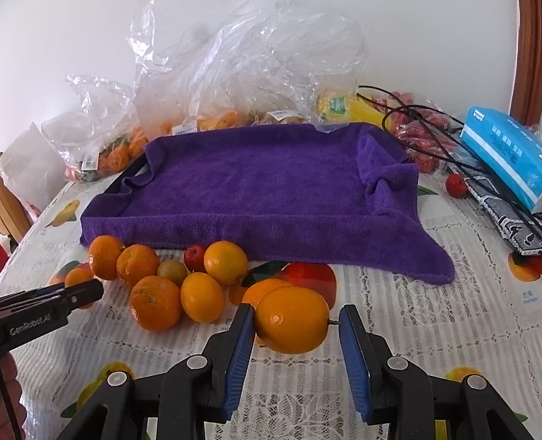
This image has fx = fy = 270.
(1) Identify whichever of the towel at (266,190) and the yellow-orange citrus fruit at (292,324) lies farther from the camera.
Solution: The towel.
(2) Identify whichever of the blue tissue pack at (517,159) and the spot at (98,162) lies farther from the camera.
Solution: The spot at (98,162).
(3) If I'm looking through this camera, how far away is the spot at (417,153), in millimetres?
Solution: Roughly 297 millimetres.
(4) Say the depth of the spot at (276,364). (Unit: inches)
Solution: Roughly 6.1 inches from the viewpoint.
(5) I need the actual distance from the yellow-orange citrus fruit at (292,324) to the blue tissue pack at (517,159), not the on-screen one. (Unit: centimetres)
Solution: It's about 31.0 centimetres.
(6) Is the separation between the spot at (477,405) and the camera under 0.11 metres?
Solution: yes
